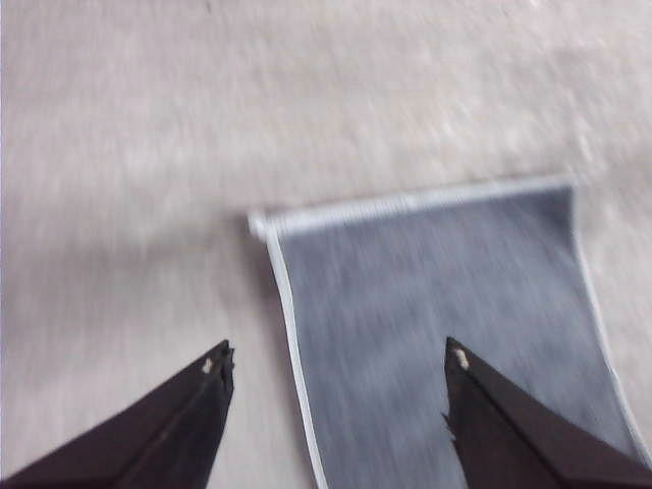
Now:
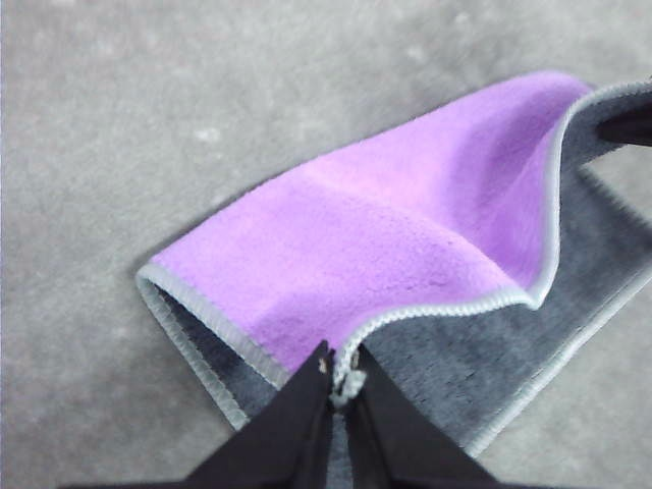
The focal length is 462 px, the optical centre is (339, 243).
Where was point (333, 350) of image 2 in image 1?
on the gripper
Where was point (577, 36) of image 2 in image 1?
out of view
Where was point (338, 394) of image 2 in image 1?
on the gripper
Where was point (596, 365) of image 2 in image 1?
out of view
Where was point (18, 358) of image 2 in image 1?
out of view
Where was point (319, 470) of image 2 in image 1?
on the gripper
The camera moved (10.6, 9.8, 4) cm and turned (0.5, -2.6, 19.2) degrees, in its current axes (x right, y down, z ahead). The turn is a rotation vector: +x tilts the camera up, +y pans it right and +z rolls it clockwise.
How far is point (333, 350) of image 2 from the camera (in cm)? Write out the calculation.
Match in image 1: it moves with the camera, so can't triangulate
Depth ≈ 11.9 cm
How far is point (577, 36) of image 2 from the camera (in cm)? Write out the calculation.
Match in image 1: out of view, so can't triangulate
Depth ≈ 31.3 cm
